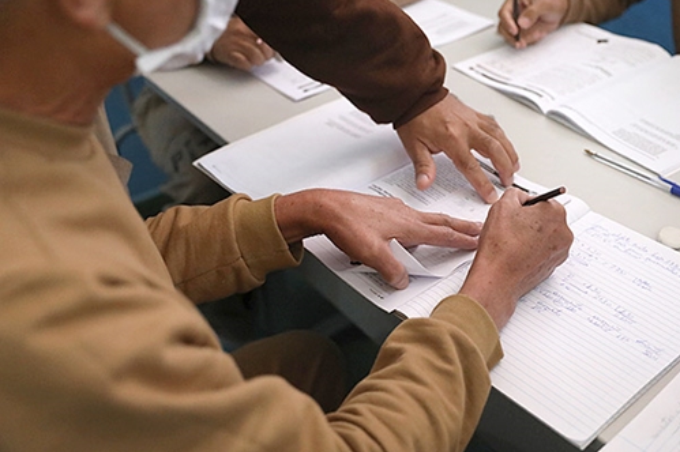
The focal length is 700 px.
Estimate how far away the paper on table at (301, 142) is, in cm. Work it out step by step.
Edge pixels: (228, 191), (390, 126)
Physical size ≈ 26.9 cm
Apparent size = √((390 - 228)² + (191 - 126)²) = 175 px
Distance from the camera = focal length × physical size / apparent size = 700 × 26.9 / 175 = 107.6 cm
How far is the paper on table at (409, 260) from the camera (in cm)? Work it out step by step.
Edge pixels: (349, 269), (473, 253)
Physical size ≈ 15.4 cm
Apparent size = √((473 - 349)² + (269 - 253)²) = 125 px
Distance from the camera = focal length × physical size / apparent size = 700 × 15.4 / 125 = 86.2 cm
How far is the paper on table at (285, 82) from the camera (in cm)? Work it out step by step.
Edge pixels: (250, 71), (329, 88)
Physical size ≈ 14.7 cm
Apparent size = √((329 - 250)² + (88 - 71)²) = 81 px
Distance from the camera = focal length × physical size / apparent size = 700 × 14.7 / 81 = 127.0 cm
